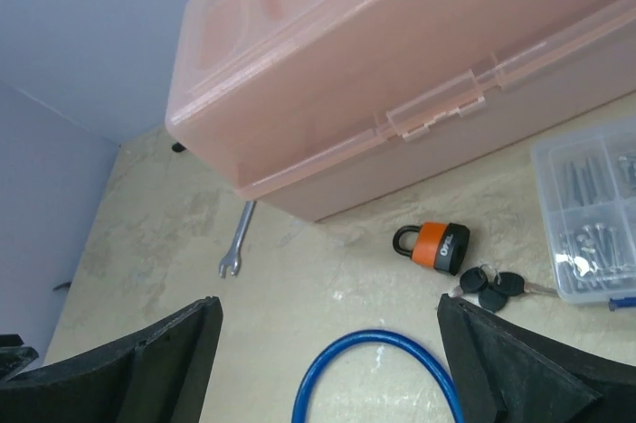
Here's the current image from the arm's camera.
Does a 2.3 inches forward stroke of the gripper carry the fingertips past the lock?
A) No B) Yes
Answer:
A) No
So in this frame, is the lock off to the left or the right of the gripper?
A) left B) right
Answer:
B) right
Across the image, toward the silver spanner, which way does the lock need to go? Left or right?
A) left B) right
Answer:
A) left
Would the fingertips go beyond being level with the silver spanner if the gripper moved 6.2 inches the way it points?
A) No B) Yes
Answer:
A) No
